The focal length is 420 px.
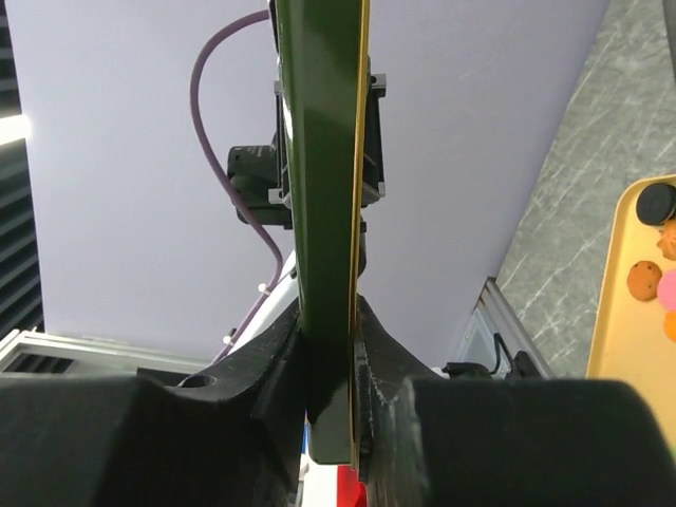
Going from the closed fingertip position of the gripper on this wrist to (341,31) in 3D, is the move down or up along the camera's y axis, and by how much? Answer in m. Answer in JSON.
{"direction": "up", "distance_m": 0.059}

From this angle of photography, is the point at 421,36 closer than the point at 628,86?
No

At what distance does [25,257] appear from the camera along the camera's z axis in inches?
95.17

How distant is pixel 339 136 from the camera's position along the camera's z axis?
0.277 feet

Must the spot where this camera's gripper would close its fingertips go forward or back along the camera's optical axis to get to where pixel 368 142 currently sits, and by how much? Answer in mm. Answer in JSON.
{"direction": "forward", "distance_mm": 116}

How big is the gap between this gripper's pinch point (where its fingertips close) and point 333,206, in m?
0.064

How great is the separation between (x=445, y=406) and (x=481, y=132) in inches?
28.26

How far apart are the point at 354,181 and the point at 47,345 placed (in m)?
0.978

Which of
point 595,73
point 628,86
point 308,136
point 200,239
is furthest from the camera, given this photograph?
point 200,239

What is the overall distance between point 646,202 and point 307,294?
48.0 cm

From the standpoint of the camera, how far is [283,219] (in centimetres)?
38.0

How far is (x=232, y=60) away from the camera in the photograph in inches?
24.82

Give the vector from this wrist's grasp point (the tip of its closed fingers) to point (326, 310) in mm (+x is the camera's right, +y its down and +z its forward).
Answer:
(0, -4, -45)

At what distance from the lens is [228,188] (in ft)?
1.164

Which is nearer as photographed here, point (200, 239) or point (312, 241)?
point (312, 241)

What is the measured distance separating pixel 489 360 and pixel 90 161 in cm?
78.7

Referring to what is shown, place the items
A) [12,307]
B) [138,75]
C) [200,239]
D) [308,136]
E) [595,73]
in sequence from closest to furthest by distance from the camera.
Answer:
[308,136] → [595,73] → [138,75] → [200,239] → [12,307]

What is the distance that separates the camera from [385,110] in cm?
66.9

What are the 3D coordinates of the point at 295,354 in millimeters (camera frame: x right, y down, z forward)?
(-12, 24, 96)

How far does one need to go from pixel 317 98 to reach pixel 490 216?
0.724 m

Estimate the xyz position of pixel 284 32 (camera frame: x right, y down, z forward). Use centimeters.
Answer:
(-1.1, -4.0, 7.5)

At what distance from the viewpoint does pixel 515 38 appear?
62.2cm

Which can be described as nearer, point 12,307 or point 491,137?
point 491,137

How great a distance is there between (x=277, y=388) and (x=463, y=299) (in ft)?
2.660

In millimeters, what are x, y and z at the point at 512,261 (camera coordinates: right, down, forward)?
(299, 18, 742)

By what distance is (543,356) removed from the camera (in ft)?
1.995

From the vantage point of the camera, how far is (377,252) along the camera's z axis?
0.787 m
